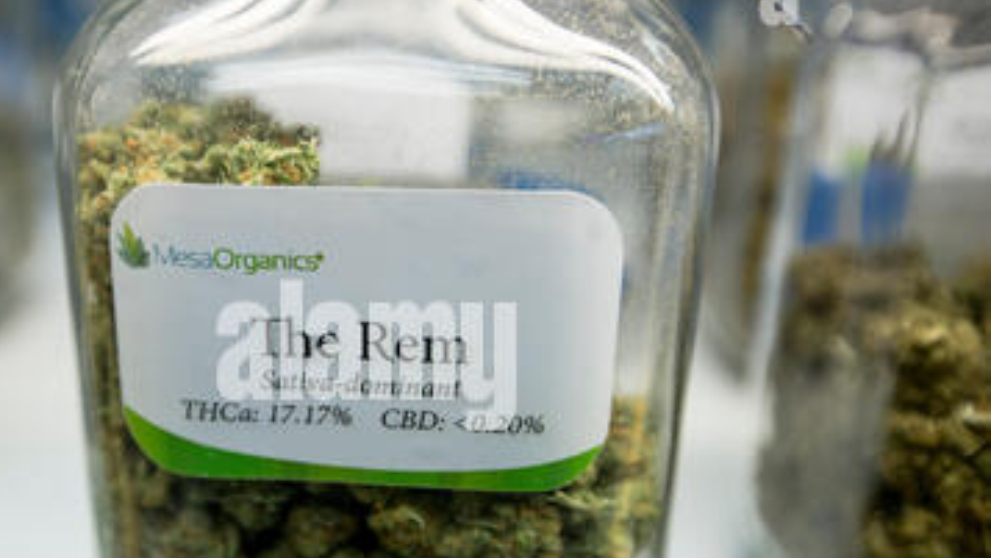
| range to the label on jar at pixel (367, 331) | 0.282 m |
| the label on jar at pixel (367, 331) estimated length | 0.097 m |
